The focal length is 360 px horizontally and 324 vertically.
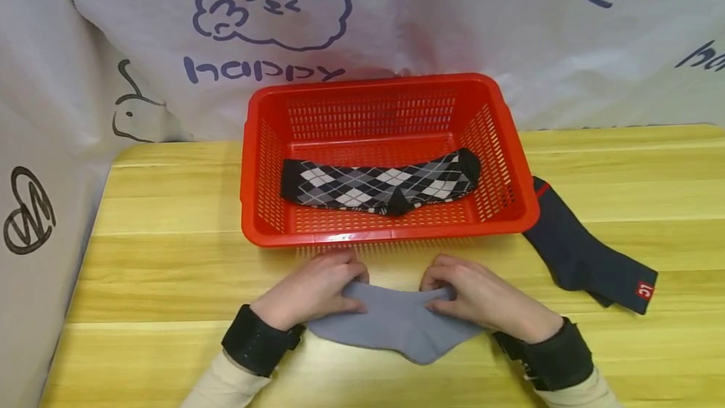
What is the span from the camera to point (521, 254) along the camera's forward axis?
0.525 metres

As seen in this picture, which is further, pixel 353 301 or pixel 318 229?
pixel 318 229

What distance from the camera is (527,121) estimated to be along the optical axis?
0.605 meters

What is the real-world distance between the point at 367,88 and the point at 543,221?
1.085ft

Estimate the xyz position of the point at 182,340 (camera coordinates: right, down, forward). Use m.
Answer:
(-0.235, 0.198, 0.452)

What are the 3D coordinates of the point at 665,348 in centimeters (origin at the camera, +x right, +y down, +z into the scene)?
(37.0, 19.6, 46.0)

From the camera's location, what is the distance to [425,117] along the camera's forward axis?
1.937 feet

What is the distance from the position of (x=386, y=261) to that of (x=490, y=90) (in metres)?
0.302

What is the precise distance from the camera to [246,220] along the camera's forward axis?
422 mm

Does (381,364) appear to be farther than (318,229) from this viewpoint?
No

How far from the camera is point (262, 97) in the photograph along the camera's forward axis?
50.7 centimetres

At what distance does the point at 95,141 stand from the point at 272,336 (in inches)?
16.61

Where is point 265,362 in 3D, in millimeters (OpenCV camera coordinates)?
(-102, 184, 366)

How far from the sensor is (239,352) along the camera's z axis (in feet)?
1.151

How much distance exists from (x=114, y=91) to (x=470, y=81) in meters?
0.497

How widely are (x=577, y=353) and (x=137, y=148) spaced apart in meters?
0.691

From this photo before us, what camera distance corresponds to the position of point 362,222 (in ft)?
1.763

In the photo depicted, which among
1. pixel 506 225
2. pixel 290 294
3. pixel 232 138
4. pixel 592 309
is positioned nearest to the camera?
pixel 290 294

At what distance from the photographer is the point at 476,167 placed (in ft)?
1.753

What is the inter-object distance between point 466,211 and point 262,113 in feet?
1.100

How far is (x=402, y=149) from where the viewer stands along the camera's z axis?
0.603m

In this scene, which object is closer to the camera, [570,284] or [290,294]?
[290,294]

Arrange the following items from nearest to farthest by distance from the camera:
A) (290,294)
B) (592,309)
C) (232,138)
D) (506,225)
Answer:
(290,294) → (506,225) → (592,309) → (232,138)
